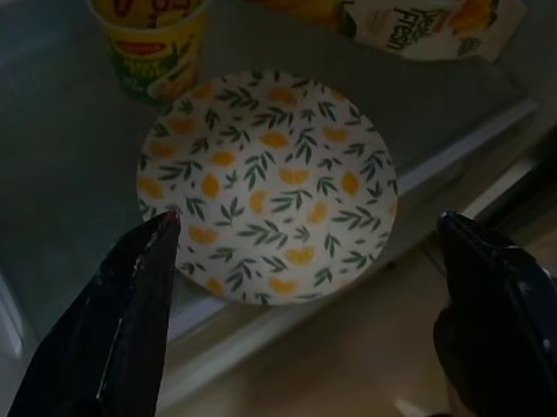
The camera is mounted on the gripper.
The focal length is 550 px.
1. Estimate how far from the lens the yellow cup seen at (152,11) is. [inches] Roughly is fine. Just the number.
11
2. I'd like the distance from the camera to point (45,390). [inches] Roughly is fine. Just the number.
3
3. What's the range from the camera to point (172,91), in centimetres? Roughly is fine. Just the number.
30
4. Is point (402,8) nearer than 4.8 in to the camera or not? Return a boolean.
false
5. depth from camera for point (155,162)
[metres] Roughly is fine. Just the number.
0.29
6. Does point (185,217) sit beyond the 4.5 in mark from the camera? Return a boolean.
true
